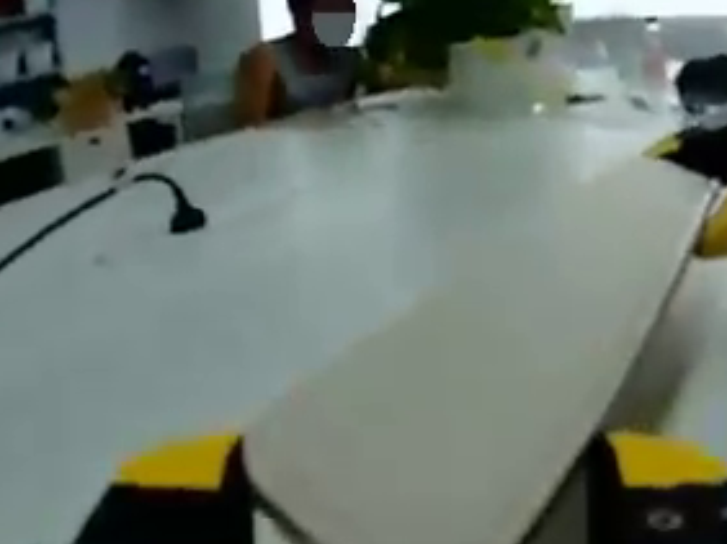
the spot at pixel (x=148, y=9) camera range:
438.8 centimetres.
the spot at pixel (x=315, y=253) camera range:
38.8 centimetres.
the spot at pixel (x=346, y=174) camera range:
61.5 centimetres.
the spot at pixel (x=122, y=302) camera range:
35.1 centimetres.
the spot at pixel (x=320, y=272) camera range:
35.5 centimetres.
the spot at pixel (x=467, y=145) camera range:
66.4 centimetres.
